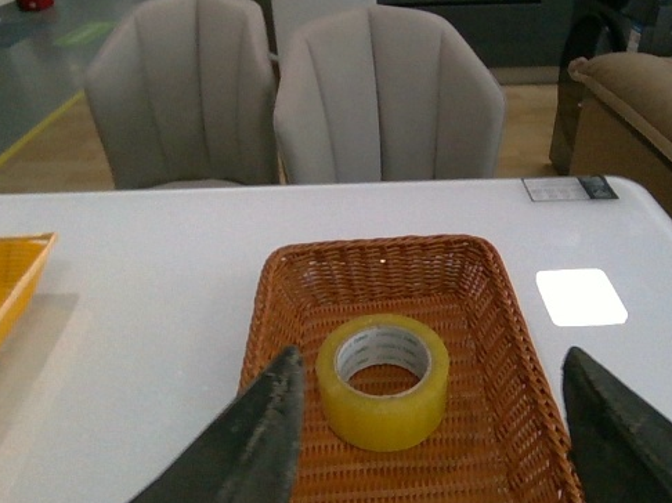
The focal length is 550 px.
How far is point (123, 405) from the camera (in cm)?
51.3
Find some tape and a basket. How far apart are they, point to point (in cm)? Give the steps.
Tape: at (397, 422), depth ~ 42.7 cm
Basket: at (487, 491), depth ~ 42.1 cm
Gap across the image ~ 8.6 cm
Depth gap = 42.7 - 42.1 = 0.6 cm
Total distance = sqrt(gap across the image**2 + depth gap**2) = sqrt(8.6**2 + 0.6**2) = 8.6 cm
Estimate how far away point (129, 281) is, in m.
0.66
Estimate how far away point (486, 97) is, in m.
1.09
